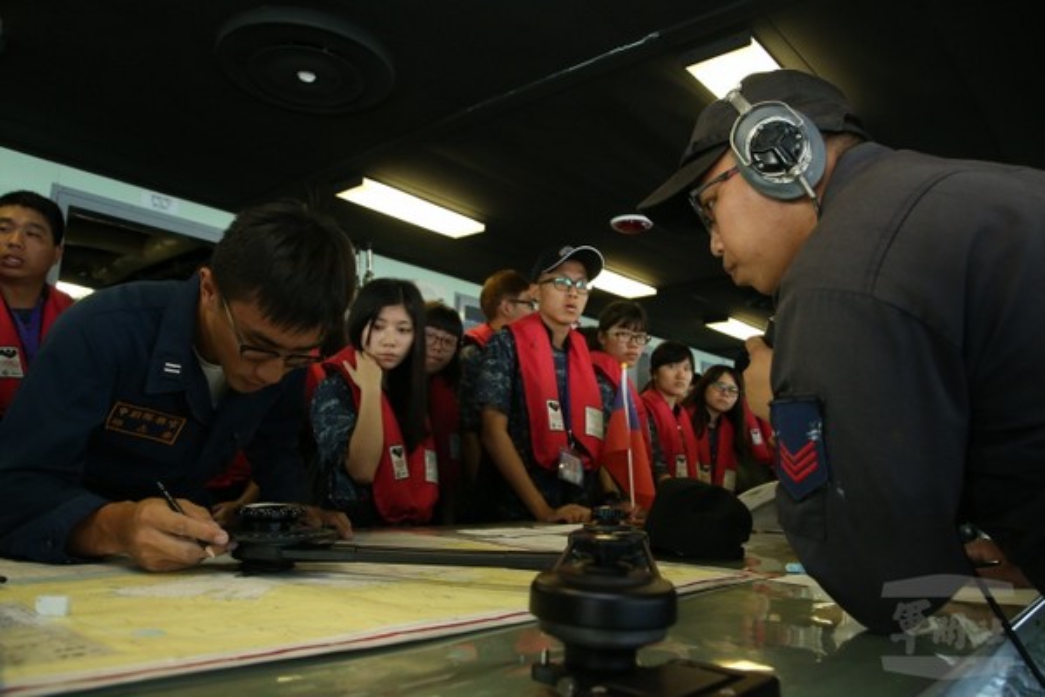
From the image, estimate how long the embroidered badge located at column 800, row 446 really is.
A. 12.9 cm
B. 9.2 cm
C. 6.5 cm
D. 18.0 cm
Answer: B
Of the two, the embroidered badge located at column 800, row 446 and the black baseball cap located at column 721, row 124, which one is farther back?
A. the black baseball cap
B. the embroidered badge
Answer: A
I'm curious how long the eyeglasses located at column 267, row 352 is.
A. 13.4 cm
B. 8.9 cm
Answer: A
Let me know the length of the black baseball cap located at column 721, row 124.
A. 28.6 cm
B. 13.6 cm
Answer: A
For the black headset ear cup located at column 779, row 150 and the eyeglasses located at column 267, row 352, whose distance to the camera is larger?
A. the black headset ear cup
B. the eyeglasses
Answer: B
